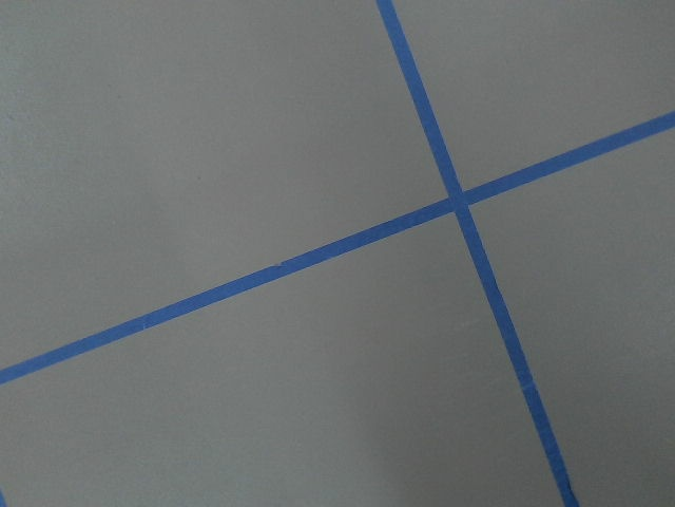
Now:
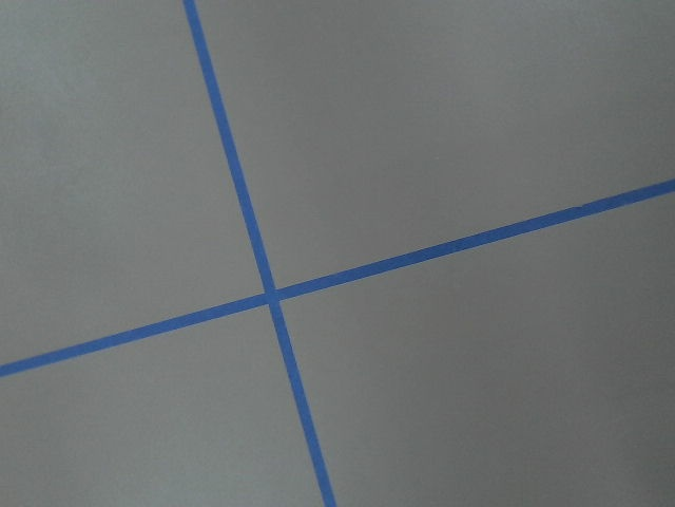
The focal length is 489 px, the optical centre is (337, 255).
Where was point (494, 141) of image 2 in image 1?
[180, 195]
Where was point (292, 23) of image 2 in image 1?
out of view
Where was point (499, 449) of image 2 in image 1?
out of view
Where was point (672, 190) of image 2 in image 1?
[387, 235]
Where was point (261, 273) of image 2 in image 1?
out of view
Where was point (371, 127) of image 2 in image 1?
[43, 191]
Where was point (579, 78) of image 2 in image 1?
[269, 112]
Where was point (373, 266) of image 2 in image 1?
[65, 350]
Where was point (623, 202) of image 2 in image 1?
[333, 254]
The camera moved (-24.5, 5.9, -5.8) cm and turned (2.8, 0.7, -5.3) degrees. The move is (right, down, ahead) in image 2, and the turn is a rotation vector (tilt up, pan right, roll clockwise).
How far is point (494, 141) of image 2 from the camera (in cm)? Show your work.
Match in image 1: (180, 195)
Lens distortion: small
With the camera's turn undone = (180, 195) rotated by (-2.8, -0.7, 5.3) degrees = (179, 204)
Disparity in x = 179 - 494 = -315 px
Pixels from centre = 179 - 337 = -158 px
Depth = (focal length * move right - pixels from centre * move ahead) / disparity = (489 * (-24.5) - (-158) * (-5.8)) / (-315) = (-11980.5 - 916.4) / (-315) = -12896.9 / (-315) = 40.9 cm
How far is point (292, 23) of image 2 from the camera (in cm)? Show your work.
Match in image 1: out of view, so can't triangulate
Depth: about 42.1 cm
